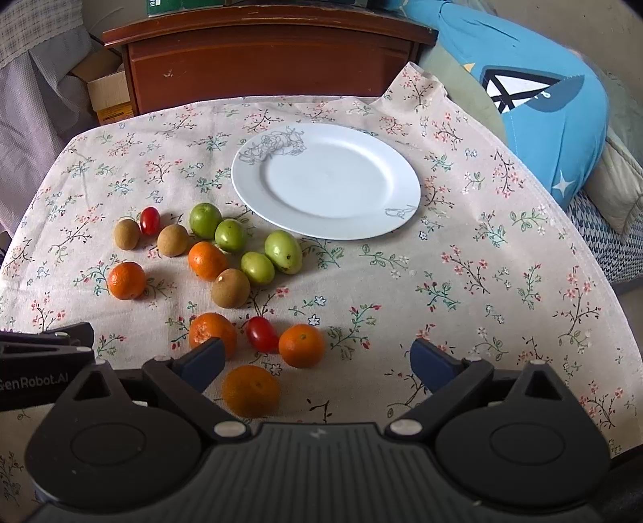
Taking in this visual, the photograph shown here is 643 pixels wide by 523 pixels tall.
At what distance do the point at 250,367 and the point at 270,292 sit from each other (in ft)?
0.234

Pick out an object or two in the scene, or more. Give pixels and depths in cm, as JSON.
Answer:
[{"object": "dark wooden cabinet", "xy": [261, 56], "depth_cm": 35.0}, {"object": "small round orange citrus fruit", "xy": [251, 391], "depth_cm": 16.5}, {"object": "floral tablecloth", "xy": [462, 290], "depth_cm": 25.3}, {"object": "empty white round plate", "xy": [396, 209], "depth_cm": 28.9}]

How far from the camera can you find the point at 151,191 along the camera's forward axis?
0.285 metres

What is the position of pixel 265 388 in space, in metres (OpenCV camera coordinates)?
(-0.031, 0.071, 0.168)

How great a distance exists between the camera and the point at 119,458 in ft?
0.130

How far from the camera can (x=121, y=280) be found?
0.193 metres

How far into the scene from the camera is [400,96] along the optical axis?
39.8 cm

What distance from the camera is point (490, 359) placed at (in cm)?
21.3

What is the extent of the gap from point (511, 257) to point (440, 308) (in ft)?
0.421

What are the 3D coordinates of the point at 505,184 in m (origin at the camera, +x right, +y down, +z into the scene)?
(0.206, -0.093, 0.272)

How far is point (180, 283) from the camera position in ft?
0.746

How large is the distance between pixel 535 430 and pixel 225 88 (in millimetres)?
497

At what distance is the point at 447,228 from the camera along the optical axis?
29.3 cm

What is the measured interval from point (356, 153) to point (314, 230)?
0.155m

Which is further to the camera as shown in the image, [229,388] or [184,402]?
[229,388]

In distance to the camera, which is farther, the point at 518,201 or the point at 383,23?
the point at 383,23

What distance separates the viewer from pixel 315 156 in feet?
1.111

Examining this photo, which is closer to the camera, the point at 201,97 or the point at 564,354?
the point at 564,354
